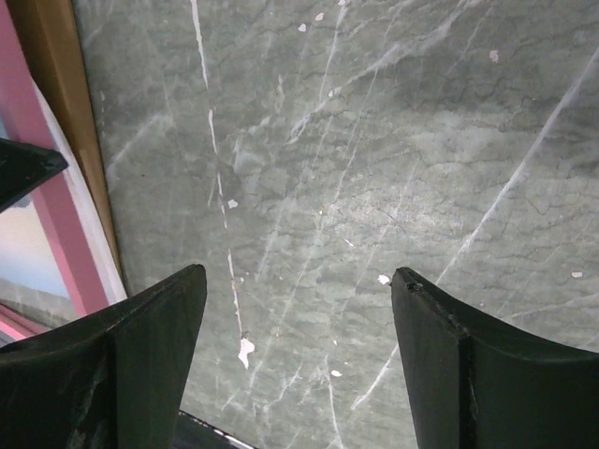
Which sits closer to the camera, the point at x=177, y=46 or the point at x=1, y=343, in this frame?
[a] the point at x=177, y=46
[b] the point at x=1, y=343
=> [a] the point at x=177, y=46
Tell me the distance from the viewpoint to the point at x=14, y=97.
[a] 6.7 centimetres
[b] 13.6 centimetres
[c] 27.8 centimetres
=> [c] 27.8 centimetres
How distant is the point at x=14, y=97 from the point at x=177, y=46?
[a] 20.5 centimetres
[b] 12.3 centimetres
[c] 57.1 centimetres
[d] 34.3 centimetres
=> [b] 12.3 centimetres
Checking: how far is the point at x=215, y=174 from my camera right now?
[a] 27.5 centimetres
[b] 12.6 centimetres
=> [a] 27.5 centimetres
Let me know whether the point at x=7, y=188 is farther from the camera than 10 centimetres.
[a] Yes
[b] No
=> [a] Yes
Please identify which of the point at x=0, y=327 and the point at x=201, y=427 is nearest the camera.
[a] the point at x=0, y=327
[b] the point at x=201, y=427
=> [b] the point at x=201, y=427
